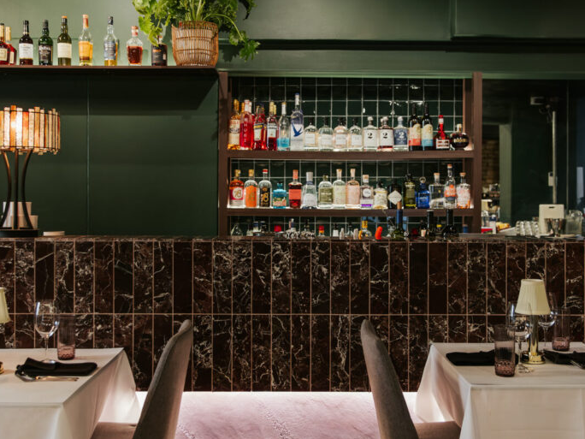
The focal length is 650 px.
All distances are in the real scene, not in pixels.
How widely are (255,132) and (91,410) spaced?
2.60m

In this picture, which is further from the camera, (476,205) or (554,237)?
(476,205)

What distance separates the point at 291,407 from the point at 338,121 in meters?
2.25

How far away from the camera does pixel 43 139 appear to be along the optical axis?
11.0 ft

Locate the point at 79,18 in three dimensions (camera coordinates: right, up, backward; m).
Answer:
(-1.44, 1.35, -4.32)

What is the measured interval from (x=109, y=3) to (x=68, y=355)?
279 centimetres

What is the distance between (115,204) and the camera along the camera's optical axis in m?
4.41

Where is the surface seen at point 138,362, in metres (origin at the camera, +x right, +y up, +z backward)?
(-0.76, -0.70, -3.22)

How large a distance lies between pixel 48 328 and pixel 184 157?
230cm

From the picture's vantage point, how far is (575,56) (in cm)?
440

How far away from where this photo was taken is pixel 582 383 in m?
2.06

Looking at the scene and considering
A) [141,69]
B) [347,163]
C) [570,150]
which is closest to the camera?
[141,69]

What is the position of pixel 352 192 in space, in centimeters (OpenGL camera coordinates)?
(42, 18, -450)

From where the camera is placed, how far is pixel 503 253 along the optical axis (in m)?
3.23

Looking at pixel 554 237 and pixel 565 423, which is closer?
pixel 565 423

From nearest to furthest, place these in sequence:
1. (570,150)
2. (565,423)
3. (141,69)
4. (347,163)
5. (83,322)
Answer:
(565,423), (83,322), (141,69), (347,163), (570,150)

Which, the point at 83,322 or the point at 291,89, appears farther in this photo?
the point at 291,89

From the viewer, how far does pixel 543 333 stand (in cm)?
283

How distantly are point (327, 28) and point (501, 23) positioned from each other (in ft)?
3.77

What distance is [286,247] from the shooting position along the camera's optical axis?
3.22m

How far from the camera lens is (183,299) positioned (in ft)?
10.6

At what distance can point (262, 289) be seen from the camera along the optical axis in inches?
127

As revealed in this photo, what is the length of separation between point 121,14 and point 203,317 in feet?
7.39
